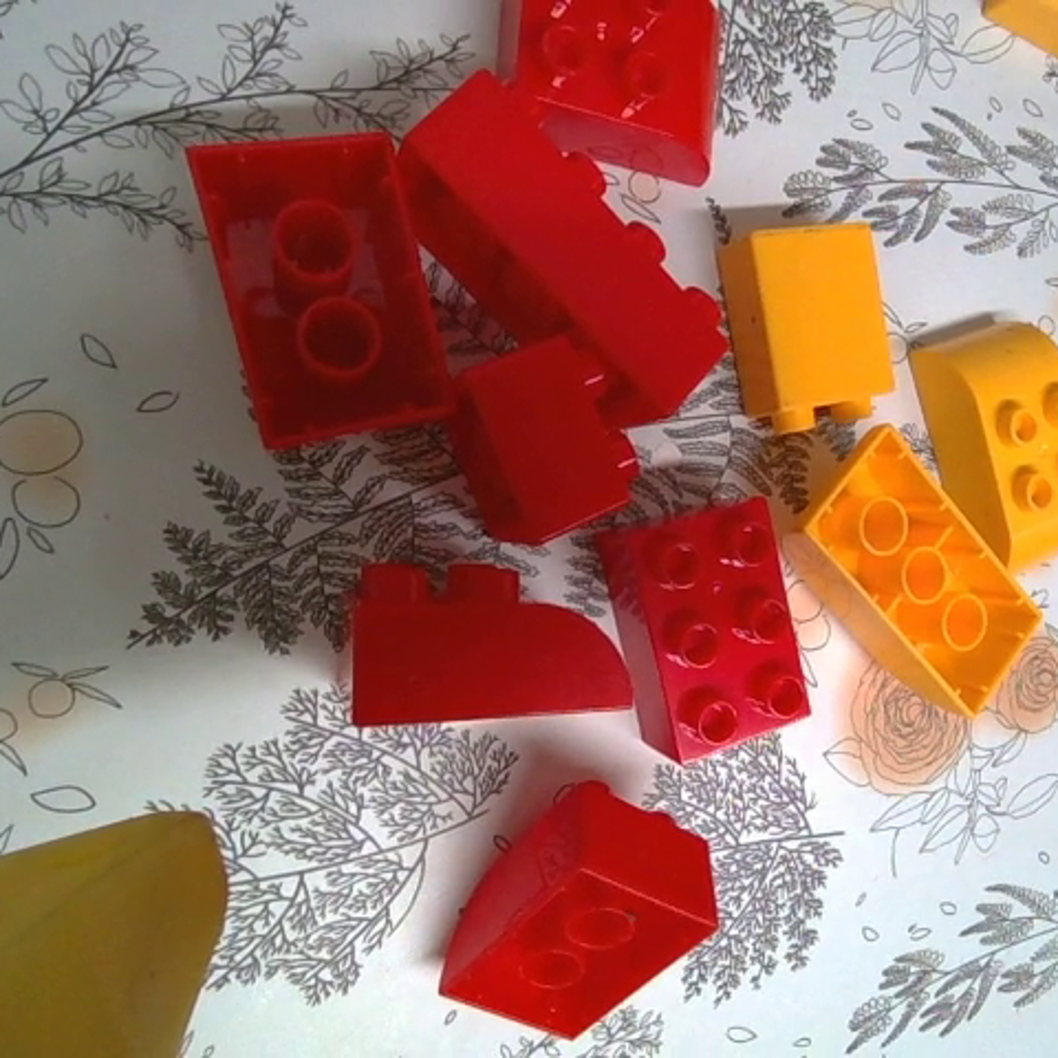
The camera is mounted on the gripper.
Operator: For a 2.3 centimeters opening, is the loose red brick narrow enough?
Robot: no
